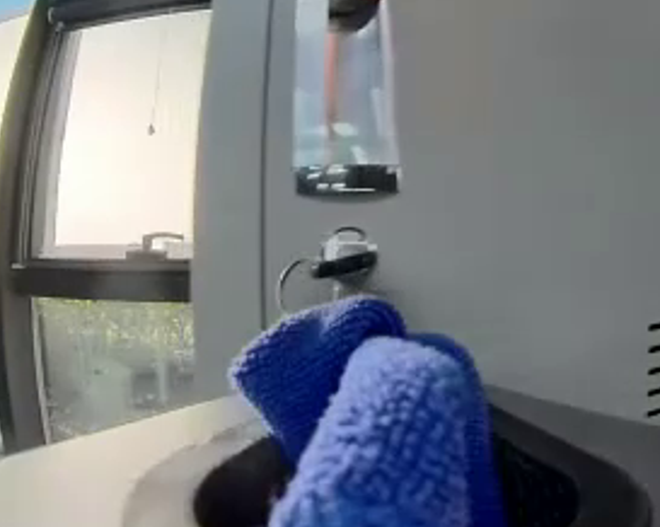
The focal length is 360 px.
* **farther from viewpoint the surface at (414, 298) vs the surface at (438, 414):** The surface at (414, 298).
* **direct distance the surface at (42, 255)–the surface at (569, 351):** 1231 mm.
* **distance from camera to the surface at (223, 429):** 84 mm.
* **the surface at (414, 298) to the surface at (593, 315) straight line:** 82 mm.
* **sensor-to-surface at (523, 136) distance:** 139 mm.
